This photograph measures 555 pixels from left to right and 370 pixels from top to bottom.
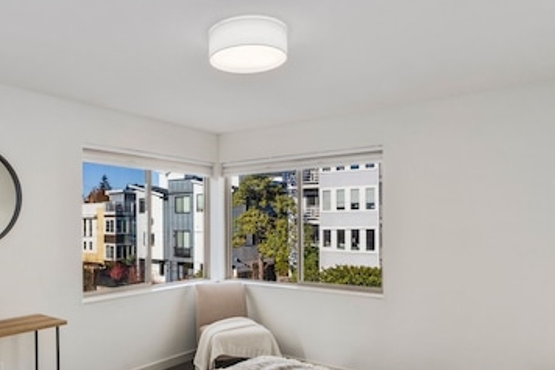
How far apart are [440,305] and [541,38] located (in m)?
2.08

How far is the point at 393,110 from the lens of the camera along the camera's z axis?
4.22 meters

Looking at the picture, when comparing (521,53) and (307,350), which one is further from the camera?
(307,350)

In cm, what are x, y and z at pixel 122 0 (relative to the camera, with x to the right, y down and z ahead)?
(-70, -82, 202)

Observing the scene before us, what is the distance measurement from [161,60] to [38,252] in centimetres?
173

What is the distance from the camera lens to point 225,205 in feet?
17.1

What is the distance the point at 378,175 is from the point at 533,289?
147 cm

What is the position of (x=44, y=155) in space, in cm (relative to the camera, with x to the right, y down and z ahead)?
(-180, -23, 332)

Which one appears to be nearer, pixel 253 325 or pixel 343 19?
pixel 343 19

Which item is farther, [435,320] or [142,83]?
[435,320]

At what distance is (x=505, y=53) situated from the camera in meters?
3.05

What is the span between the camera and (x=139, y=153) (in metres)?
4.18

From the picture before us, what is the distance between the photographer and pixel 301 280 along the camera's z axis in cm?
474

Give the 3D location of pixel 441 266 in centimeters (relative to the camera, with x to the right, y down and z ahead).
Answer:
(129, 67, 397)

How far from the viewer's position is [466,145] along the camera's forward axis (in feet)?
12.9

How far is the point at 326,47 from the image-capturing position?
277 cm

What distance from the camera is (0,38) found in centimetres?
231

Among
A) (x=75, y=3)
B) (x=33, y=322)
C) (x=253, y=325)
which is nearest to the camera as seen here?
(x=75, y=3)

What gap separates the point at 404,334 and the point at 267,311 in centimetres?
135

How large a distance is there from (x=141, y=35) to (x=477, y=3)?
1.61 meters

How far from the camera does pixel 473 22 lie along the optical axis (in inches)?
101

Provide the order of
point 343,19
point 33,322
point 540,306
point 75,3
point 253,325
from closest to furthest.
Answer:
point 75,3 → point 343,19 → point 33,322 → point 540,306 → point 253,325

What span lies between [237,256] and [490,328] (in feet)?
8.24
